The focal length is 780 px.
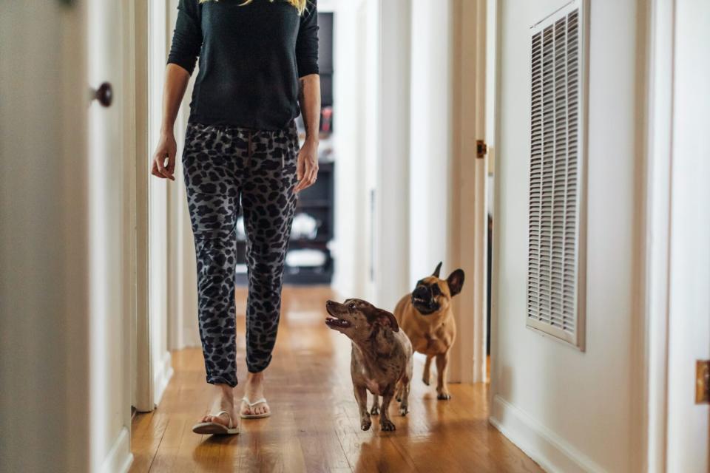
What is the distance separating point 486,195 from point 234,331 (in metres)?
1.19

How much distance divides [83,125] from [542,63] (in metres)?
1.11

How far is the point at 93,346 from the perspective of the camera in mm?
1453

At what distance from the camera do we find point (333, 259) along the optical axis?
22.8 ft

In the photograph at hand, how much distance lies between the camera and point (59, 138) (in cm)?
128

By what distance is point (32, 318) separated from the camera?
4.13 feet

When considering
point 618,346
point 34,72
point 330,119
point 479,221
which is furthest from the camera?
point 330,119

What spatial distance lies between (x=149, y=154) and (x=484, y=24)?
1276mm

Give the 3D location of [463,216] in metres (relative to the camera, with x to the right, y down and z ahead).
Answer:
(0.39, -0.07, 2.80)

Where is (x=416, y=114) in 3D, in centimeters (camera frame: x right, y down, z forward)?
(26, -52, 337)

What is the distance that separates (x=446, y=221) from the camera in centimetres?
283

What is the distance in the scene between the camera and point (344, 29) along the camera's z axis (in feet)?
20.1

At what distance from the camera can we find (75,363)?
4.43 feet

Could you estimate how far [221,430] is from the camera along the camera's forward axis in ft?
6.55

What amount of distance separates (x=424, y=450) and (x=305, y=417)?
18.1 inches

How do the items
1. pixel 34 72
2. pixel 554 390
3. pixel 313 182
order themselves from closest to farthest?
pixel 34 72 < pixel 554 390 < pixel 313 182

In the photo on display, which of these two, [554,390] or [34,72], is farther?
[554,390]

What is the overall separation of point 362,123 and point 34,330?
4.30 meters

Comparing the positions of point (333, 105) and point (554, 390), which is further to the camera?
point (333, 105)

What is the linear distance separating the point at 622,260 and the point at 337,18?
5.42 metres

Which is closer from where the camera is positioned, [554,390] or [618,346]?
[618,346]

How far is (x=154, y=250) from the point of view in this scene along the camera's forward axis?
2.59 m

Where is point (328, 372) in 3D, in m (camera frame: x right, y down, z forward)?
(-0.10, 0.53, 3.02)
